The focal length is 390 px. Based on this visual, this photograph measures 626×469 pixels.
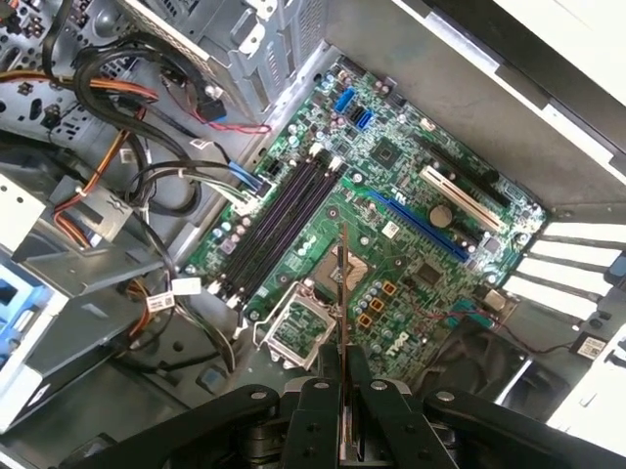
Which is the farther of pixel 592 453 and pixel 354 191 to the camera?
pixel 354 191

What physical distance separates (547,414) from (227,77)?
26.5 centimetres

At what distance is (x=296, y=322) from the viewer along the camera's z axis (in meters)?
0.356

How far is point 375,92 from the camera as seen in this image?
344 millimetres

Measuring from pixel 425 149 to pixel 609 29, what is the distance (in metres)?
0.216

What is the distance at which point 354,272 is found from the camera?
0.351 meters

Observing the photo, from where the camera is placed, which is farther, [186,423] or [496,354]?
[496,354]

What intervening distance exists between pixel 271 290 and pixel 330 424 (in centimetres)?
26.7

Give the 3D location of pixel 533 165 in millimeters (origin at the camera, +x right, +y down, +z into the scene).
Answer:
(176, -58, 306)

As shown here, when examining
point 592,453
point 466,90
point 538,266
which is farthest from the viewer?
point 538,266

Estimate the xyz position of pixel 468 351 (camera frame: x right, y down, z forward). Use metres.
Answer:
(0.111, 0.081, 0.277)

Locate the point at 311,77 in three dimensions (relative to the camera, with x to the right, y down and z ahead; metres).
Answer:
(-0.002, -0.145, 0.348)

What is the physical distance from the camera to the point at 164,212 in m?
0.356

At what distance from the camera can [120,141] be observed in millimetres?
298

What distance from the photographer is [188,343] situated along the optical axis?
36.4cm

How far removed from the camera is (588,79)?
0.187 metres

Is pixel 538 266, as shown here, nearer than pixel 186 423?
No

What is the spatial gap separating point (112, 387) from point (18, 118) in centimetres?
22.4

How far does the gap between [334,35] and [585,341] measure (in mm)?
293

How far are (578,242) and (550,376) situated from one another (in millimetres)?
133

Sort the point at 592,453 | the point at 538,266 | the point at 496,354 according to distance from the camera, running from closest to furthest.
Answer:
the point at 592,453
the point at 496,354
the point at 538,266

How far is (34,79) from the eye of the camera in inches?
10.48

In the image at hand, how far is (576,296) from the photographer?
264 millimetres
